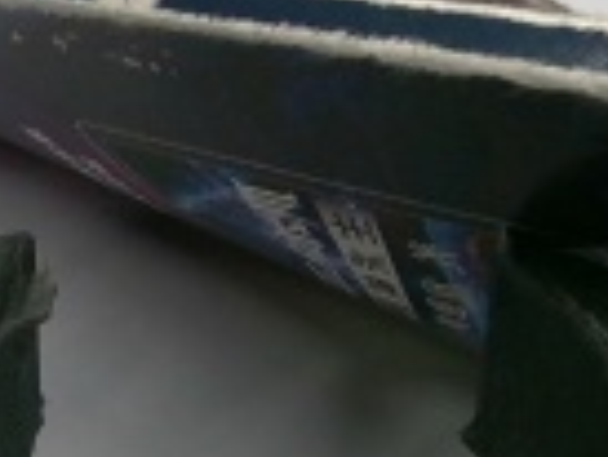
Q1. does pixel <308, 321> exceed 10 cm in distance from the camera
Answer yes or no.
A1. Yes.

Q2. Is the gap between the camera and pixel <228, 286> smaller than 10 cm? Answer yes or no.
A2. No.

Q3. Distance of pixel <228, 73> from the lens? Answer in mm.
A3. ~93 mm.

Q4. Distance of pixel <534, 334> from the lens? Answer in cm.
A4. ~9 cm.

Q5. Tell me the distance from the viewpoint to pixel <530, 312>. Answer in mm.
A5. ~92 mm.

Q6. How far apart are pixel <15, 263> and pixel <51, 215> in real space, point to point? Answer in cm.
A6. ~9 cm.

